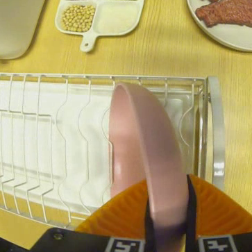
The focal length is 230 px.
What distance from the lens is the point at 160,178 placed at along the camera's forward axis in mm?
108

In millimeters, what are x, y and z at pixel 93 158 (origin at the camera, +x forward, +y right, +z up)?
(346, -50, -57)

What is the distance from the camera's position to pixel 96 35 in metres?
0.323

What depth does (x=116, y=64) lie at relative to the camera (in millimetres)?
336

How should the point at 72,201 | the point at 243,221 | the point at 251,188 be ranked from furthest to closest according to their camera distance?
the point at 72,201, the point at 251,188, the point at 243,221

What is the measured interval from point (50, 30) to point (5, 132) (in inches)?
8.80

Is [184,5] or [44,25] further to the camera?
[44,25]

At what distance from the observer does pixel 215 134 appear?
0.196 m

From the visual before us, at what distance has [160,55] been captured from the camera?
324 millimetres

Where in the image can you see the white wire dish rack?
[32, 141]

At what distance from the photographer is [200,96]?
30.5 cm

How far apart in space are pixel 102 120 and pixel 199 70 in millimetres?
168

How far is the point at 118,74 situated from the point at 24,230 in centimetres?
40.0

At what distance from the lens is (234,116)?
30.6 centimetres

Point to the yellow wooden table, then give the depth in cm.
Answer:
(247, 92), 30.1 cm

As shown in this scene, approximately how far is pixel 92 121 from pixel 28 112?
120 millimetres

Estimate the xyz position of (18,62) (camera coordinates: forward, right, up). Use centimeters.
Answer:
(36.8, -20.1, 11.9)

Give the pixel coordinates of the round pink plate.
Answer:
[143,148]

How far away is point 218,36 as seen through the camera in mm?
295

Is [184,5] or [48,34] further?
[48,34]
